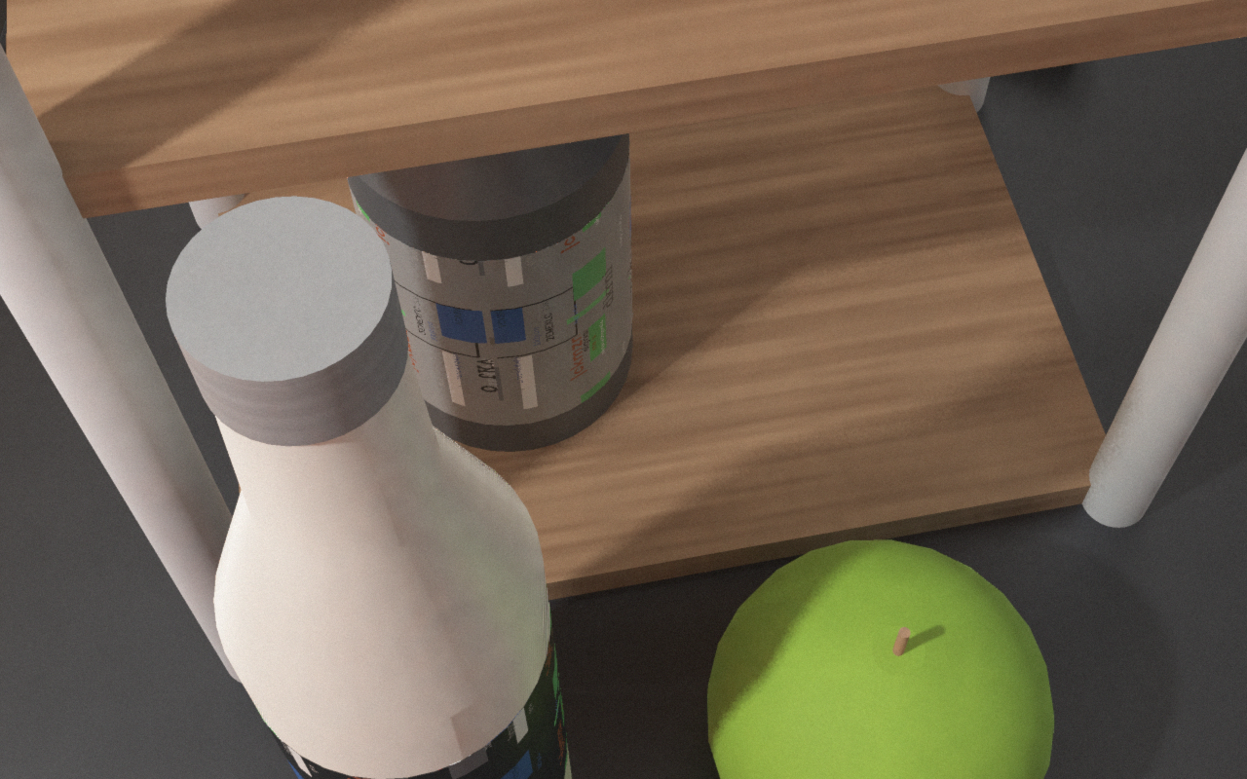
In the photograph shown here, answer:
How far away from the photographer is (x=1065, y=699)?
1.391ft

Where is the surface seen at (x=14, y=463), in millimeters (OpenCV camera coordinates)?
(-176, 21, 465)

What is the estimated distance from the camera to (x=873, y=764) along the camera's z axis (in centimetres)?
34.5

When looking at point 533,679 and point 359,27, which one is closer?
point 359,27

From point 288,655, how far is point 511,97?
101 millimetres

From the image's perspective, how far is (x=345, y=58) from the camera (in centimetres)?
27.6

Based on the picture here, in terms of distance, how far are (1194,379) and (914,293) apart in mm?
111

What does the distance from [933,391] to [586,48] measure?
21.5 cm

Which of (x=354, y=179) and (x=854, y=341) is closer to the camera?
(x=354, y=179)

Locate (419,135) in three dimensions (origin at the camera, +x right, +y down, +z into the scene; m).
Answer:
(-0.034, -0.043, 0.271)

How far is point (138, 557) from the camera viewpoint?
44.9cm

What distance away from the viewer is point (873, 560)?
371 mm

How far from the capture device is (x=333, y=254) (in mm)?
217

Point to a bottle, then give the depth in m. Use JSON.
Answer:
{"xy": [359, 518], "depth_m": 0.241}

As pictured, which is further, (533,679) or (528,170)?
(528,170)

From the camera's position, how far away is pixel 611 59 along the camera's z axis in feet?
0.904

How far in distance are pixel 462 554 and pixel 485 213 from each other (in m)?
0.116

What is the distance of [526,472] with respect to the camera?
17.68 inches
